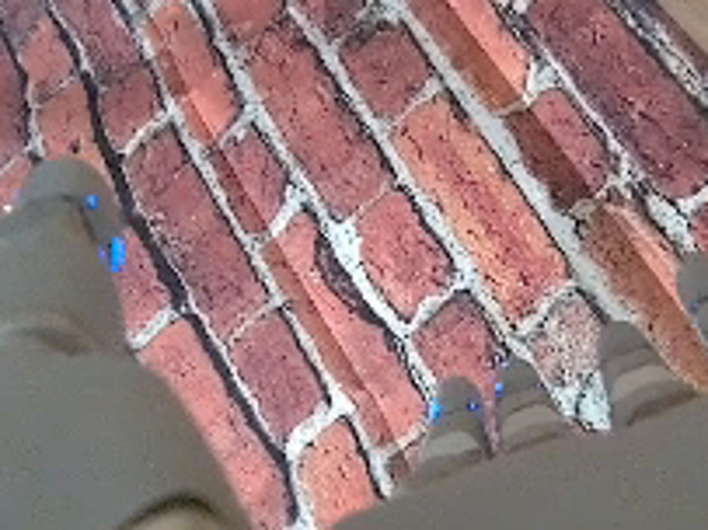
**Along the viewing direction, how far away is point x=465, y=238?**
22.4 inches

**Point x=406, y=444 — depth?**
22.7 inches

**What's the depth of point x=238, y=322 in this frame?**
25.5 inches

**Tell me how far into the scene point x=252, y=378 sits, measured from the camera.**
25.2 inches

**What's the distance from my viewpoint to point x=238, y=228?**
25.9 inches

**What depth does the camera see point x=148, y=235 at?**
27.2 inches

